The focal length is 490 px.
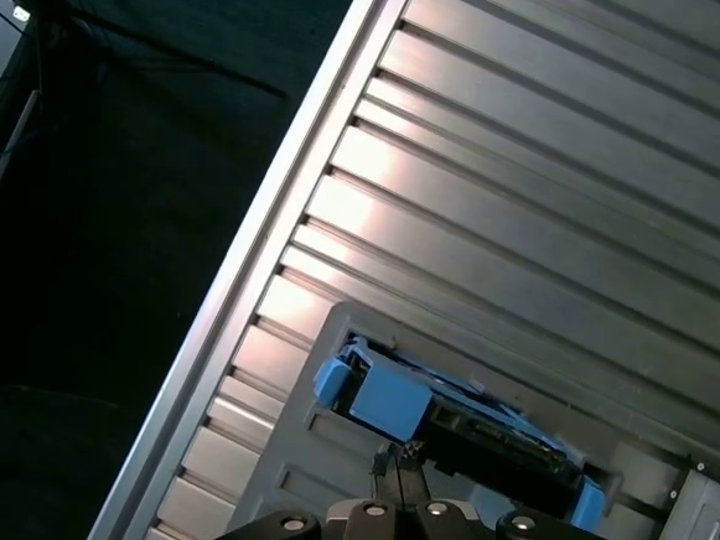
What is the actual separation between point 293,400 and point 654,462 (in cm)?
25.5

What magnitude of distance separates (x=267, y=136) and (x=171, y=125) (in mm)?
233

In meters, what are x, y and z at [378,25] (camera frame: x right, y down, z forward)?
(0.013, -0.177, 0.353)

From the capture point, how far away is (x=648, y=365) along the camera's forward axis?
337 mm

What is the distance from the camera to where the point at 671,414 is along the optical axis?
33.6 cm

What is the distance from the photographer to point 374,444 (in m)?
0.324

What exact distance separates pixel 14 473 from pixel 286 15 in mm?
1273

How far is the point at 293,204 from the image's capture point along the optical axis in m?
0.349

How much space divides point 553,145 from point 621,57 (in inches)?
3.20

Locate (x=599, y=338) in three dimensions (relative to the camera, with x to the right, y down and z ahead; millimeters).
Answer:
(167, 48, 339)

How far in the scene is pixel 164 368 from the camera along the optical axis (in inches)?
45.36

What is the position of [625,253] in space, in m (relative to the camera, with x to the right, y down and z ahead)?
(0.187, -0.012, 0.341)

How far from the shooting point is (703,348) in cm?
33.8

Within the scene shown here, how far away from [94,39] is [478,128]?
1188 millimetres

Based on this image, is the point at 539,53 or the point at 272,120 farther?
the point at 272,120

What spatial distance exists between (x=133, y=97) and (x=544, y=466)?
126.8 cm

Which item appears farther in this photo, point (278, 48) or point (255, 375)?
point (278, 48)

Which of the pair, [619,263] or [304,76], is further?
[304,76]

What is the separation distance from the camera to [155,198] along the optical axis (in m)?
1.166

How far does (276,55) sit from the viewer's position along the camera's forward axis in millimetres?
1172

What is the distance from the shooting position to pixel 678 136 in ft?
1.126
